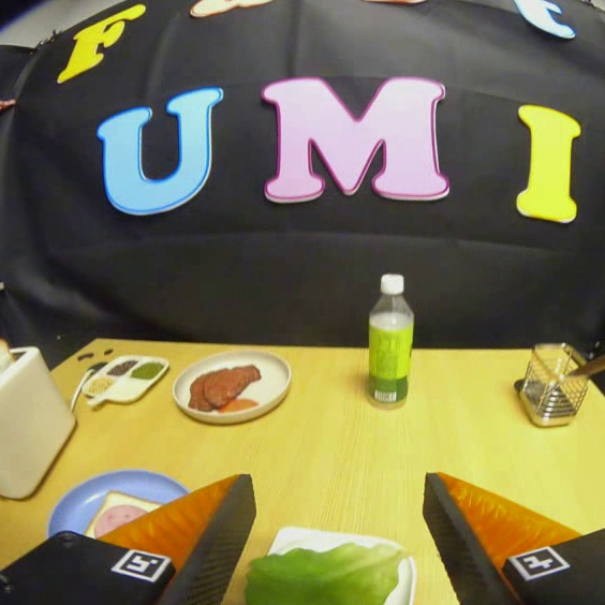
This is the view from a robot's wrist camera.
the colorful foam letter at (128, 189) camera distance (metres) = 0.613
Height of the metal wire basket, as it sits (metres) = 0.093
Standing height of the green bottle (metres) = 0.215
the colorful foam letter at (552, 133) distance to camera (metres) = 0.524
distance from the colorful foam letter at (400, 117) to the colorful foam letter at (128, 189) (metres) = 0.608
